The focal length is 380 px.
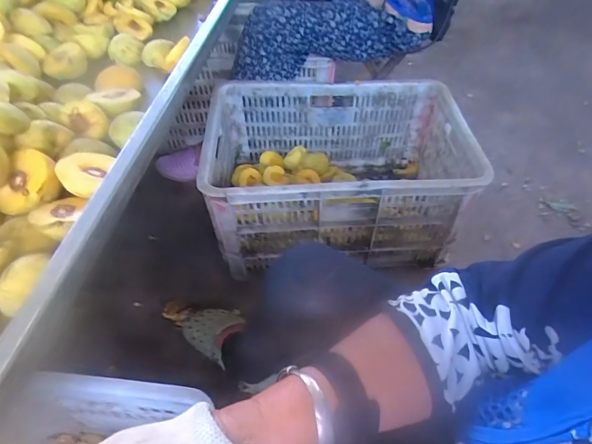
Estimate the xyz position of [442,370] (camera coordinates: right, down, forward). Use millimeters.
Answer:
(107, 109, 269)

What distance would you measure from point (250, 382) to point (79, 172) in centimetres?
40.8

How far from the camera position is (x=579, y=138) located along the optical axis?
110.7 cm

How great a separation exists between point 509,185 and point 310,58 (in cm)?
64.8

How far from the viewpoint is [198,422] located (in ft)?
0.693

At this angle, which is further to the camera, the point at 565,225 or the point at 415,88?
the point at 565,225

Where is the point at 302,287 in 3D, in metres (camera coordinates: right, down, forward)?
(0.006, 0.059, 0.345)

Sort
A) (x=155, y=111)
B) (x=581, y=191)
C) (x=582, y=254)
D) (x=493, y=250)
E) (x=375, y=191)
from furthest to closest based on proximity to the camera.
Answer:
1. (x=581, y=191)
2. (x=493, y=250)
3. (x=375, y=191)
4. (x=155, y=111)
5. (x=582, y=254)

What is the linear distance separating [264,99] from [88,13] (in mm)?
358

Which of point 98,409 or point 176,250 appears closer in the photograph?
point 98,409

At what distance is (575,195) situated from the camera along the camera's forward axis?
98.7 centimetres

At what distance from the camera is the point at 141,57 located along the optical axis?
2.208 ft

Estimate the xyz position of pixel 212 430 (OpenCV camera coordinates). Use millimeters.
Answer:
(-44, 111, 207)

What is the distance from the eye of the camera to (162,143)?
1.071 metres

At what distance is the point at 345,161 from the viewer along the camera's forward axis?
0.996 meters

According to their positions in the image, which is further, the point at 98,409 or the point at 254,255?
the point at 254,255

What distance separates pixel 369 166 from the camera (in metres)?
1.010

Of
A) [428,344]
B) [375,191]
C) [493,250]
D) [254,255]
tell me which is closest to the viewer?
[428,344]

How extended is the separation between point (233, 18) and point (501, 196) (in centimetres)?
90.4

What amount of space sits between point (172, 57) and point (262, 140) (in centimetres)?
36.4

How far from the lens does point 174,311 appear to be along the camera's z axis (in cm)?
79.8

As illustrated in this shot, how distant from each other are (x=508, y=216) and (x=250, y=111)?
706 millimetres

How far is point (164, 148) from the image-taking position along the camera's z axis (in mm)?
1072
